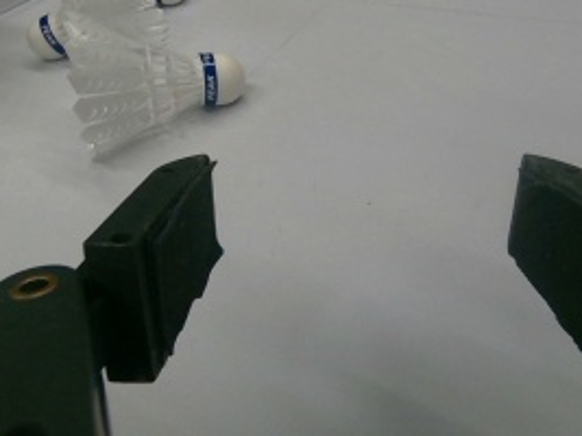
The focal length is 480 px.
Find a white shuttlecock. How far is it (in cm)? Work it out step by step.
Position in the image: (138, 83)
Opposite edges: (77, 102), (242, 71)
Apparent span = √((242 − 77)² + (102 − 71)²) = 168 px
Actual span ≈ 7.5 cm
Distance from the camera = focal length × actual span ÷ apparent span = 480 × 7.5 ÷ 168 = 21.4 cm
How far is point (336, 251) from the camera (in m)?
0.17
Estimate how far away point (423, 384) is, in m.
0.13
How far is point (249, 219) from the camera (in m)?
0.18
